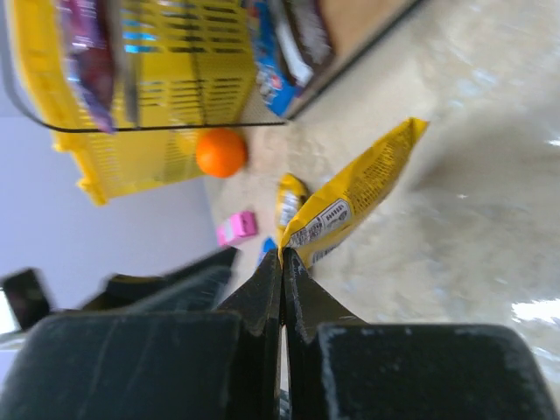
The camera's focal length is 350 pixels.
Question: Verify: the point at (x=324, y=292) has smaller depth from the camera than the point at (x=507, y=214).
Answer: Yes

Question: Range to the point at (x=164, y=280)?
Answer: 289 mm

Question: hey which is further back, the point at (x=390, y=270) or the point at (x=178, y=25)
Answer: The point at (x=178, y=25)

Question: In this picture, how far from the camera is the point at (x=37, y=206)?
Answer: 772 mm

Question: What's the range from the camera to the point at (x=36, y=237)?
Answer: 754 mm

Question: Distance, the point at (x=178, y=25) to the point at (x=36, y=237)?
Answer: 636 mm

Question: Report the point-to-point distance between the point at (x=507, y=214) and the point at (x=390, y=270).
Answer: 107 mm

Question: What distance separates the point at (x=324, y=292) from the point at (x=37, y=206)?
Answer: 890 mm

